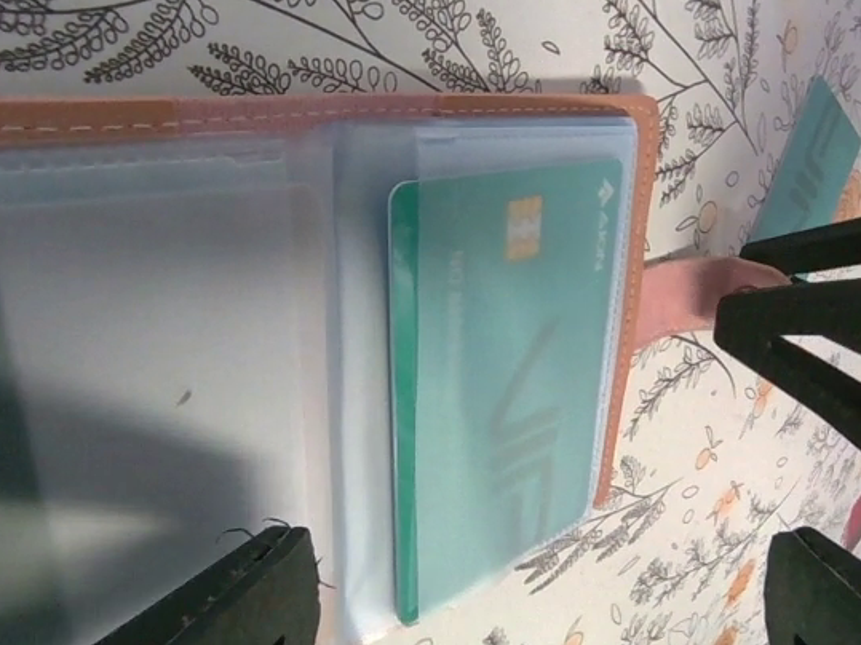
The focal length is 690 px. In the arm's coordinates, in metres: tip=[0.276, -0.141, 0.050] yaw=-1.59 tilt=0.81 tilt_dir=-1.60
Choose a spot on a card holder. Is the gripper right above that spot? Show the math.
Card holder: pixel (168, 224)
Spot straight below the gripper: (397, 459)
Error right in the picture ~ -0.026 m
Error up in the picture ~ 0.048 m
Picture right, in the arm's axes = (cos(yaw), sin(yaw)) = (cos(-1.59), sin(-1.59)) = (-0.019, -1.000)
Picture up, in the arm's axes = (-sin(yaw), cos(yaw)) = (1.000, -0.019)
Move = error right * picture right + error up * picture up = -0.026 * (-0.019, -1.000) + 0.048 * (1.000, -0.019) = (0.048, 0.025) m
Target = tip + move = (0.276, -0.141) + (0.048, 0.025) = (0.324, -0.116) m
Length of the move = sqrt(0.048**2 + 0.025**2) = 0.054 m
Lined up (within 0.02 m)? 0.054 >= 0.02, so no
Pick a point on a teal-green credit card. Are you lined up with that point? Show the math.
Teal-green credit card: pixel (507, 240)
Spot straight below the gripper: (397, 459)
Error right in the picture ~ 0.026 m
Error up in the picture ~ 0.032 m
Picture right, in the arm's axes = (cos(yaw), sin(yaw)) = (cos(-1.59), sin(-1.59)) = (-0.019, -1.000)
Picture up, in the arm's axes = (-sin(yaw), cos(yaw)) = (1.000, -0.019)
Move = error right * picture right + error up * picture up = 0.026 * (-0.019, -1.000) + 0.032 * (1.000, -0.019) = (0.032, -0.027) m
Target = tip + move = (0.276, -0.141) + (0.032, -0.027) = (0.308, -0.168) m
Length of the move = sqrt(0.032**2 + (-0.027)**2) = 0.042 m
Lined up (within 0.02 m)? 0.042 >= 0.02, so no
